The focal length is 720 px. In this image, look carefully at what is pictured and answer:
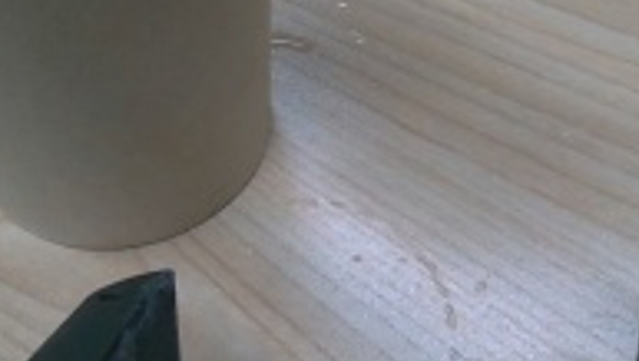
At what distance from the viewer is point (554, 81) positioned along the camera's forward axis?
14.1 cm

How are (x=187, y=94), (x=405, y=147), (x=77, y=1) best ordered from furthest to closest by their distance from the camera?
(x=405, y=147) > (x=187, y=94) > (x=77, y=1)

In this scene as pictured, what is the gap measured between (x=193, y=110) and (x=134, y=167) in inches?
0.47

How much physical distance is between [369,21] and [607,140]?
0.054 meters

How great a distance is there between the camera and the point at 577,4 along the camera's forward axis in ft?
0.504

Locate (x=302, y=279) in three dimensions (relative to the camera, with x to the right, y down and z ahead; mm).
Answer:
(-3, 16, 116)

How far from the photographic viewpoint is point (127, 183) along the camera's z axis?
0.107m

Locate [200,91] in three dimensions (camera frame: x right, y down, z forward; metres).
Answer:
(-0.016, -0.012, 0.101)

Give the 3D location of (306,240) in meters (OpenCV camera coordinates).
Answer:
(-0.002, 0.010, 0.121)

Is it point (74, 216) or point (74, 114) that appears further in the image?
point (74, 216)

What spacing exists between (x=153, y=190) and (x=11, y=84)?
0.029 metres

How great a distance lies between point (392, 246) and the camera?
0.391 ft

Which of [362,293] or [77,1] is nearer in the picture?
[77,1]

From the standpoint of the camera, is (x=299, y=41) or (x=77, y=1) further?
(x=299, y=41)

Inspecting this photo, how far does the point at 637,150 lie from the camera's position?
0.426ft

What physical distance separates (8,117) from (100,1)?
22 mm

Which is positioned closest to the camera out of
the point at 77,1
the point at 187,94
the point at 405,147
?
the point at 77,1

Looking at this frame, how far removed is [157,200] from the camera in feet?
0.368

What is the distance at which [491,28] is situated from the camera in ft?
0.492

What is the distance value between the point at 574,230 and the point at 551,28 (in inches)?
1.94

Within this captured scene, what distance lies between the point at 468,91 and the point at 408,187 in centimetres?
2.6

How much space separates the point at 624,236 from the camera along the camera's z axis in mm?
119

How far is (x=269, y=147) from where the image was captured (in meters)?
0.133
